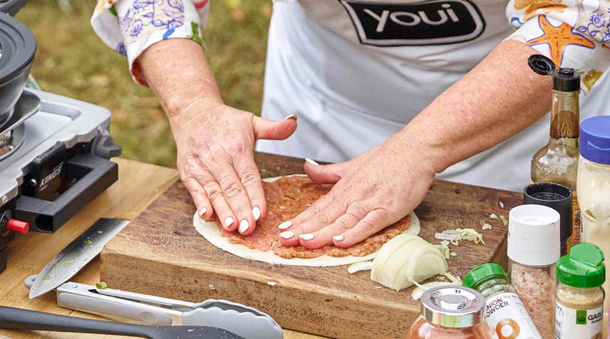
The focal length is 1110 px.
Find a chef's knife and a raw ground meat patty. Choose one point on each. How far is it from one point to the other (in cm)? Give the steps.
Chef's knife: at (76, 255), depth: about 123.9 cm
Raw ground meat patty: at (293, 204), depth: about 132.6 cm
Offset across the image: about 24.9 cm
Depth offset = 132.6 - 123.9 = 8.7 cm
Distance = sqrt(offset across the image^2 + depth offset^2) = sqrt(24.9^2 + 8.7^2) = 26.4 cm
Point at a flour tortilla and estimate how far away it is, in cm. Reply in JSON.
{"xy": [270, 256], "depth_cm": 120.4}
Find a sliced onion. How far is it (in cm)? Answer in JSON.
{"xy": [407, 262], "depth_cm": 112.6}
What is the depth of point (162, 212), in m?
1.295
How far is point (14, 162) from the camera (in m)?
1.228
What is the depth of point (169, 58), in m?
1.389
